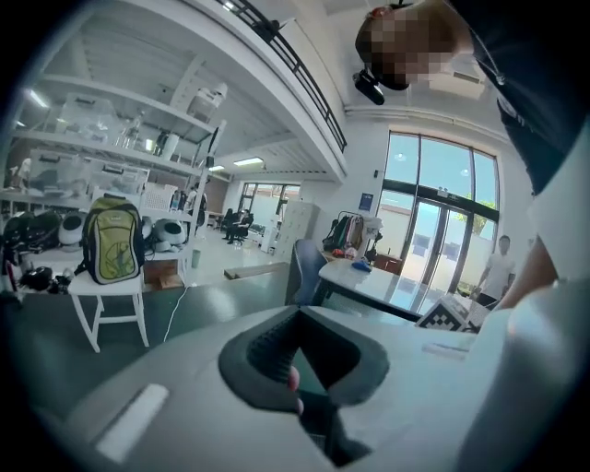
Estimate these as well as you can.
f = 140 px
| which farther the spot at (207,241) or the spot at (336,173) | The spot at (207,241) |
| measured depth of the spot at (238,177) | 18.8ft |
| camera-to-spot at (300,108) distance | 5.1ft |
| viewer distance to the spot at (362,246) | 10.9ft |
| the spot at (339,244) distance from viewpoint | 10.1ft |
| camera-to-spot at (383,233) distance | 10.7ft |
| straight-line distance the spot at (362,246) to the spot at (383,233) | 2.1ft |
